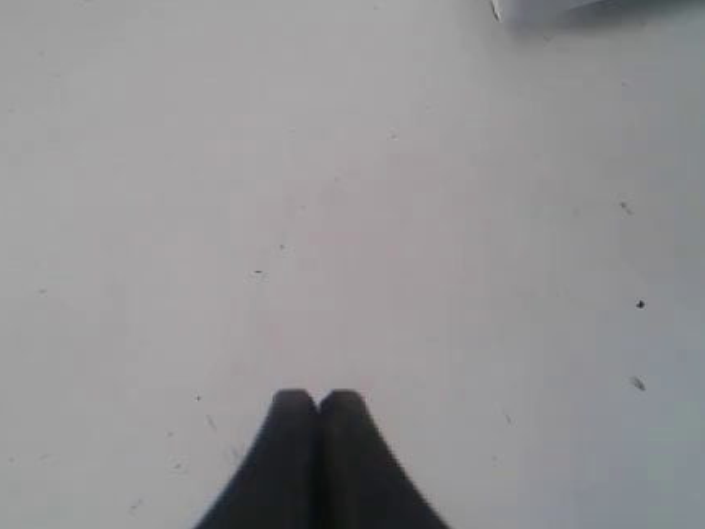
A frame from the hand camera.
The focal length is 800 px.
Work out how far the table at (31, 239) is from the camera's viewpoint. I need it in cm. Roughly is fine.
~40 cm.
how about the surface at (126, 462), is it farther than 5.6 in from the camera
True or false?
True.
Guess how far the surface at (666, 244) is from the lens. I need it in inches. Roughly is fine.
~12 in.
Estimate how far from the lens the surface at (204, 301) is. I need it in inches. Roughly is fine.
~14 in.
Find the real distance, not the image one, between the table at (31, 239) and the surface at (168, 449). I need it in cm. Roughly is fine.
~17 cm.
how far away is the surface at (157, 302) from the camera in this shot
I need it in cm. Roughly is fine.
~35 cm.
